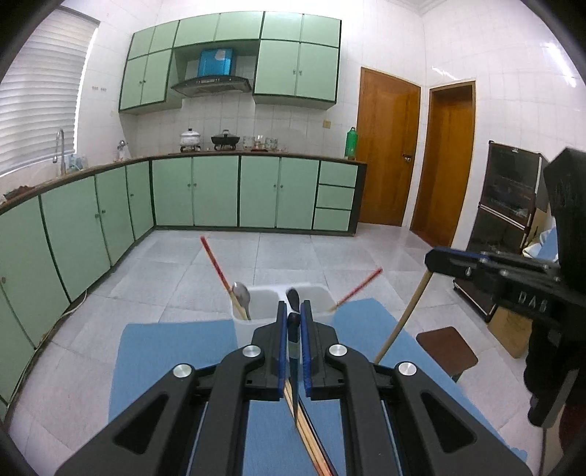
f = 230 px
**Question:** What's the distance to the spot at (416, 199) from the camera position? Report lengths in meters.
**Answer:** The camera is 2.590 meters from the spot at (416, 199).

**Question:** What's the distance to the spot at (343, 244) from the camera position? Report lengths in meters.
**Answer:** The camera is 2.128 meters from the spot at (343, 244).

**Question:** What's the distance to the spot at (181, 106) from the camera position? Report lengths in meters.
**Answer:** The camera is 1.972 meters from the spot at (181, 106).

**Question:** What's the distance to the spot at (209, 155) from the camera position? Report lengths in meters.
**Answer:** The camera is 1.829 meters from the spot at (209, 155).

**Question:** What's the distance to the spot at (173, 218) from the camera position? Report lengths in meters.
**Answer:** The camera is 2.056 meters from the spot at (173, 218).

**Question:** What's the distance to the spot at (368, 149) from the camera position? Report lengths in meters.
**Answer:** The camera is 2.410 meters from the spot at (368, 149).

